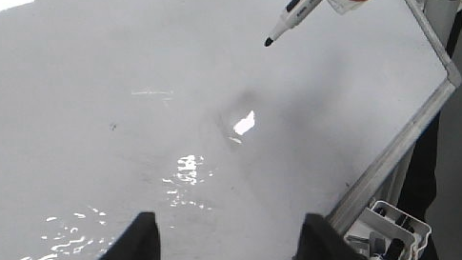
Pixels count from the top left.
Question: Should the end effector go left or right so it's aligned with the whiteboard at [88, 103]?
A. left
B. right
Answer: A.

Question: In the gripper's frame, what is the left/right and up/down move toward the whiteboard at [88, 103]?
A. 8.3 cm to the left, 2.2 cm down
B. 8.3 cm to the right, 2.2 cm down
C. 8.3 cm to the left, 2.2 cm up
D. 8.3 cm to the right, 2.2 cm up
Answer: A.

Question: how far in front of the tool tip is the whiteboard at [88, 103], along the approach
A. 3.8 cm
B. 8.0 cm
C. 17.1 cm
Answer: C.

